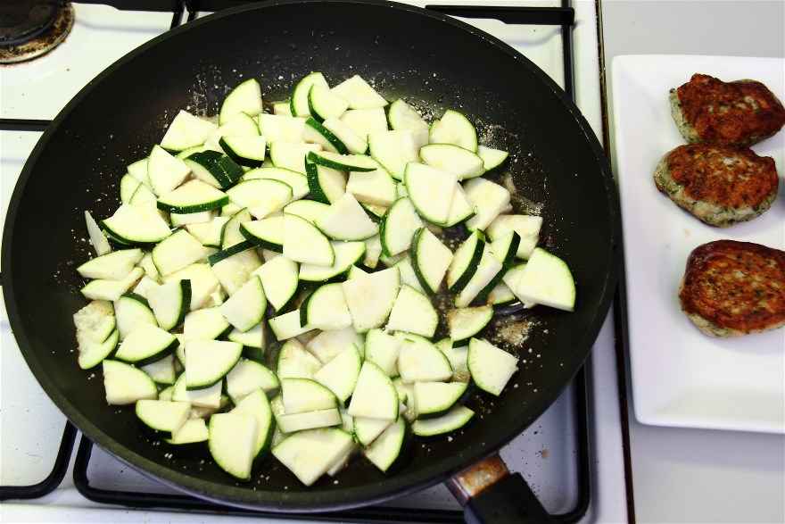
Next: point column 260, row 156 or the sliced zucchini at column 312, row 452, which is closer to the camera? Tell me briefly.

The sliced zucchini at column 312, row 452, it seems.

What's the z-distance of the fried fish cake at column 718, row 182 from the camera? Give it in centimeters. Tell me briefly.

52.8 cm or so.

What's the depth to point column 302, row 411? Give it in centimeters. Tell me briefly.

Roughly 46.1 cm from the viewpoint.

